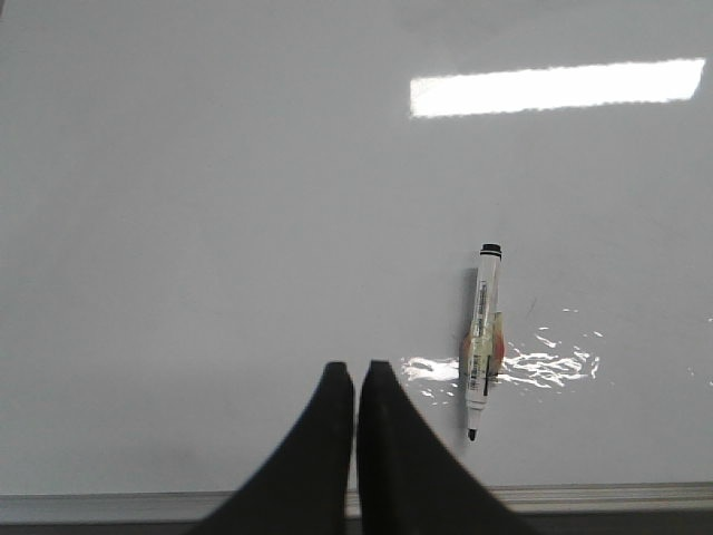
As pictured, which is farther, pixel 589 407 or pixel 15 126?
pixel 15 126

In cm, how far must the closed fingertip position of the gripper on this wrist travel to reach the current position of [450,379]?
30.2

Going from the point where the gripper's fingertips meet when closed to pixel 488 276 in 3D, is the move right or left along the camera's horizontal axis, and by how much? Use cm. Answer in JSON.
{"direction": "right", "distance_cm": 9.5}

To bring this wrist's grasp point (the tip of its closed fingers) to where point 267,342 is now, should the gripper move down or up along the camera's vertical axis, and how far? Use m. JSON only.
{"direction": "down", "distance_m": 0.040}

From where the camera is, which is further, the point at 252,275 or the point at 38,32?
the point at 38,32

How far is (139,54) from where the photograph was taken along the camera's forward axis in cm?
47.3

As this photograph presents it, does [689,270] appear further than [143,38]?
No

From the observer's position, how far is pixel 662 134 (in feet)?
1.483

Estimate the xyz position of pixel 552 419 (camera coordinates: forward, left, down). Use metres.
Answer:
(0.396, -0.139, 0.125)

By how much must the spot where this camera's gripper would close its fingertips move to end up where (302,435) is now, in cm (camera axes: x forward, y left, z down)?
(-3.2, 0.8, -0.4)

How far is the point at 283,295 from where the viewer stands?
1.378 feet

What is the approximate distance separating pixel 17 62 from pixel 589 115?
0.484 m

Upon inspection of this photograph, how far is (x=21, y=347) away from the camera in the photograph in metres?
0.411

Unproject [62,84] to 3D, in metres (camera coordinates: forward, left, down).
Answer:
(0.466, 0.247, -0.135)

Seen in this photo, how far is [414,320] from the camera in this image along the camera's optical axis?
1.359 ft

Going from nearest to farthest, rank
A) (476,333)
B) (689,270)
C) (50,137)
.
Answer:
(476,333)
(689,270)
(50,137)

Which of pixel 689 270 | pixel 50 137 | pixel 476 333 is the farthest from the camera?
pixel 50 137

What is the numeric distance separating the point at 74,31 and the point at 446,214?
35.5 centimetres

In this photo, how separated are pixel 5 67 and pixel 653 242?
0.549 meters

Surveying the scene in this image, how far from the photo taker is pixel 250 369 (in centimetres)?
40.6

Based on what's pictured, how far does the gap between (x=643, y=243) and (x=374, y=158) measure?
219 millimetres

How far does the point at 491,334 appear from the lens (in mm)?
385

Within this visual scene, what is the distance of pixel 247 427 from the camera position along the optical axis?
15.58 inches

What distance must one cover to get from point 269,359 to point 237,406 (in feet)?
0.128

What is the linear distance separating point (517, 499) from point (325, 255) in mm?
220

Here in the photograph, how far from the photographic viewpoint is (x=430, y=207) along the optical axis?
43.8cm

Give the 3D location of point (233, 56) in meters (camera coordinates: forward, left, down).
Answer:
(0.473, 0.106, -0.162)
